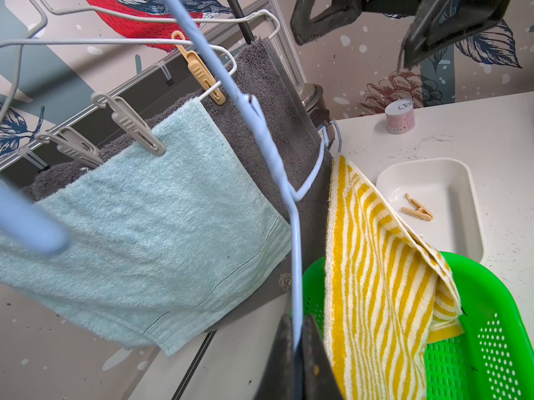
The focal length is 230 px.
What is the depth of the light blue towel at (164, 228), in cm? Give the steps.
Physical size ≈ 30.4 cm
Edge pixels: (52, 309), (245, 170)
Size in pixels = √((245 - 52)² + (309 - 170)²) = 238 px
Distance from the camera = focal length · physical size / size in pixels = 230 · 30.4 / 238 = 29.4 cm
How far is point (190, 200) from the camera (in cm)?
28.4
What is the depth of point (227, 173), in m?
0.28
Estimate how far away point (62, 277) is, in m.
0.27
